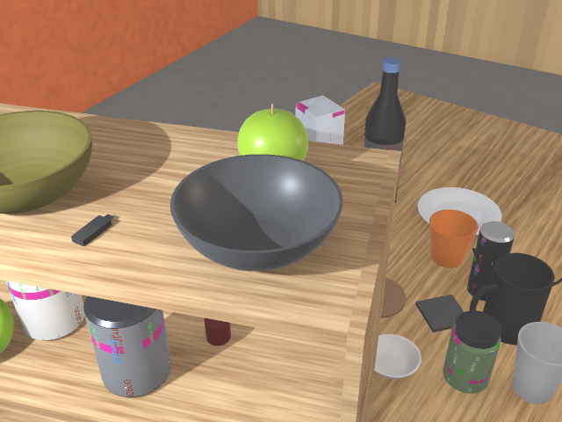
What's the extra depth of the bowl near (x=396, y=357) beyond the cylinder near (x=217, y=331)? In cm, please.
25.6
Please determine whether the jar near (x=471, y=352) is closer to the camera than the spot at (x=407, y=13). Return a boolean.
True
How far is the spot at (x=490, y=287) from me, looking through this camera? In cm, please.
93.8
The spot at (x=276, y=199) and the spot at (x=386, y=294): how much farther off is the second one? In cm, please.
47.8
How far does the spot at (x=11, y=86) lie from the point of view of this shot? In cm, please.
318.3
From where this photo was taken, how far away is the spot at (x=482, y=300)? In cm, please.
104.7
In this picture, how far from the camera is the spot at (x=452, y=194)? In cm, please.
129.1
